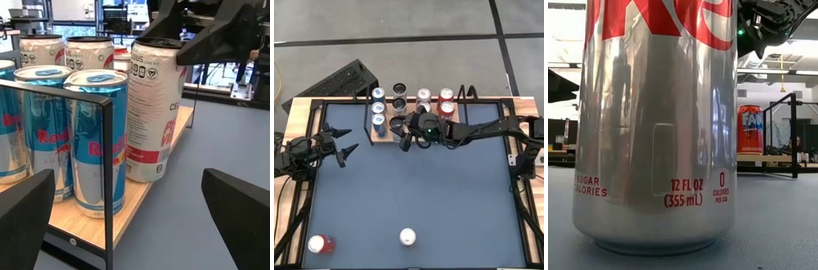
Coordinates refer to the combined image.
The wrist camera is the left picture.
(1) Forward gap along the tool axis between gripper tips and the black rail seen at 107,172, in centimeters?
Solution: Only counting the approach direction, the black rail seen at 107,172 is forward of the fingertip plane by 5.4 cm.
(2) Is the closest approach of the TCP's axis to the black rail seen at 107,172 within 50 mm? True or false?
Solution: True
